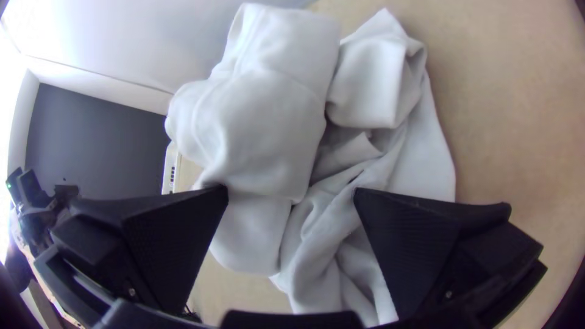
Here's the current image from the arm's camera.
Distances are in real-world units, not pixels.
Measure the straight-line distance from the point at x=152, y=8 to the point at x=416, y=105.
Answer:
585 millimeters
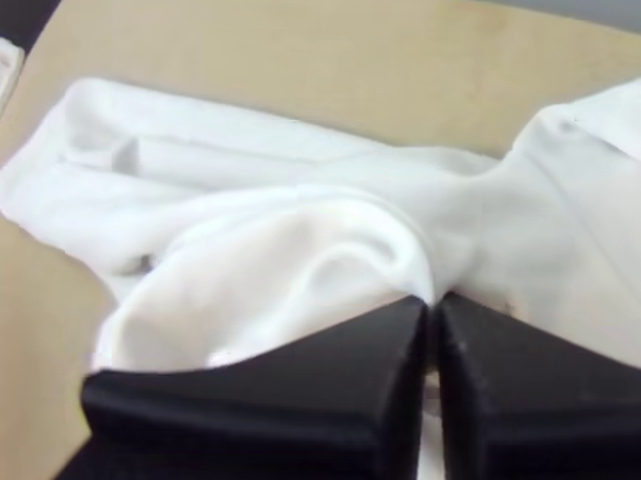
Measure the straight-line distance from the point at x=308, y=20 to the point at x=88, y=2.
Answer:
372 millimeters
